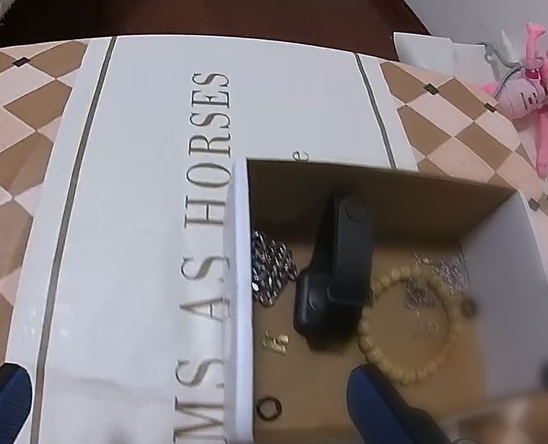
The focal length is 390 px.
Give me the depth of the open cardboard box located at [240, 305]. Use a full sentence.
In this image, the depth of the open cardboard box located at [240, 305] is roughly 14.1 centimeters.
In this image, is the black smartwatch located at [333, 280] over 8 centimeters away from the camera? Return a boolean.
True
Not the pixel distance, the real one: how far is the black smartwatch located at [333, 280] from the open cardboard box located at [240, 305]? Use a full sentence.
Taking depth into account, the black smartwatch located at [333, 280] and the open cardboard box located at [240, 305] are 5.6 centimeters apart.
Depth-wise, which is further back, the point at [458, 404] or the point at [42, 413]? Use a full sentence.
From the camera's viewpoint, the farther of the point at [458, 404] and the point at [42, 413] is the point at [458, 404].
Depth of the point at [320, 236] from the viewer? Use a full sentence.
From where the picture was taken, the point at [320, 236] is about 21.5 centimeters away.
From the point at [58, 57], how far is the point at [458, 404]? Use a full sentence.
The Euclidean distance from the point at [58, 57] to the point at [458, 404] measures 40.9 centimeters.
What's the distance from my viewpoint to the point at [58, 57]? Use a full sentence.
From the viewpoint of this photo, the point at [58, 57] is 28.5 centimeters away.
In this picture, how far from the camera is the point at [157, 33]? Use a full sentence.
Relative to the camera, the point at [157, 33] sits at a depth of 102.0 centimeters.
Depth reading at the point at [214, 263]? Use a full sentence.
The estimated depth of the point at [214, 263] from the camera is 22.2 centimeters.
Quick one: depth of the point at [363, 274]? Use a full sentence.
In camera coordinates, the point at [363, 274] has a depth of 18.2 centimeters.
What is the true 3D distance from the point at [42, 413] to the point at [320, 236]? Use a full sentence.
Between the point at [42, 413] and the point at [320, 236], the distance is 17.9 centimeters.
